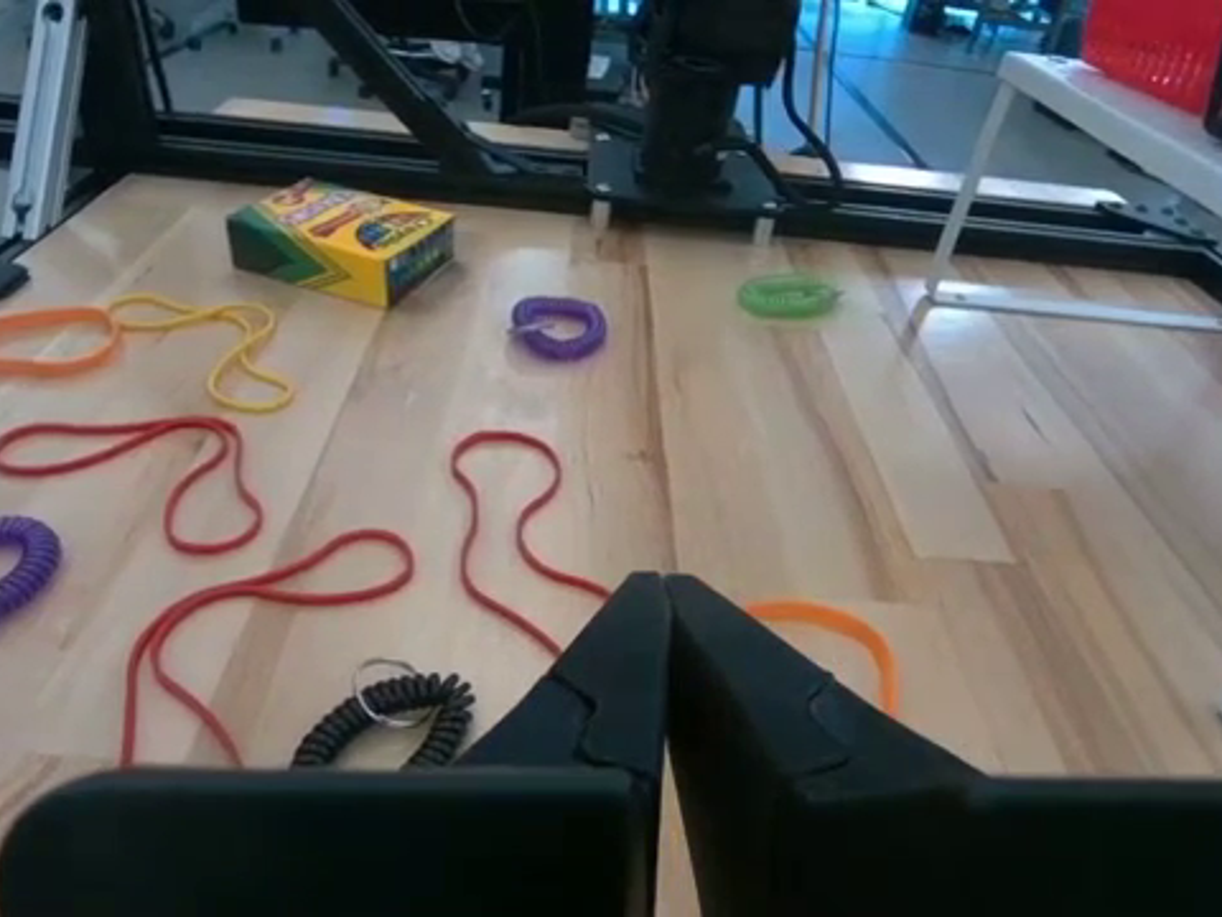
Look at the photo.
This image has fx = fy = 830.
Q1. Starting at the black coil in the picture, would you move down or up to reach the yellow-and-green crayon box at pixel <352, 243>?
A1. Up

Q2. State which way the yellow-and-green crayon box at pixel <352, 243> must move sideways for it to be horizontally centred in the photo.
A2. Right

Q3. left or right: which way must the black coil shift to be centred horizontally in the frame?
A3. Right

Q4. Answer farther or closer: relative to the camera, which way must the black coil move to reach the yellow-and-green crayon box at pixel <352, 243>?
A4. Farther

